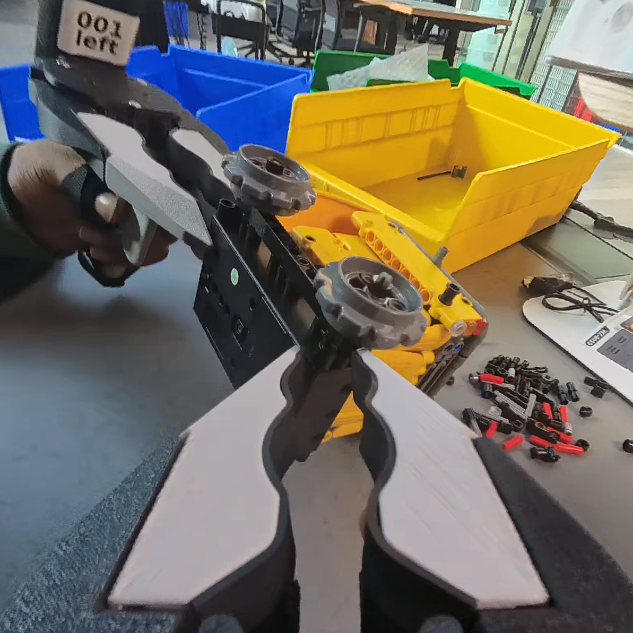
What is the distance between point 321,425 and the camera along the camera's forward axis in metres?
0.163

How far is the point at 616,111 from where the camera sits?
30.2 centimetres

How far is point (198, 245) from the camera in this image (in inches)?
8.29

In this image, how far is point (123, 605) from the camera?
0.057m

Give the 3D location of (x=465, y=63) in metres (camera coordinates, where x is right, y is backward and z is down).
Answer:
(0.268, -0.849, -0.430)

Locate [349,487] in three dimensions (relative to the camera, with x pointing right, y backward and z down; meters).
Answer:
(0.018, -0.216, 0.094)

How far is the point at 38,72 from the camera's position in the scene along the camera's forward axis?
0.861 feet

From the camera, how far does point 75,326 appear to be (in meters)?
0.314

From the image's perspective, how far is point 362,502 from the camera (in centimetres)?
20.9

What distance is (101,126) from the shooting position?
23.9cm

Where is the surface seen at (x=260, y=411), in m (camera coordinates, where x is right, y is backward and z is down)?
(-0.013, -0.100, 0.024)

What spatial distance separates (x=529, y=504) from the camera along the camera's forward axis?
7.2cm
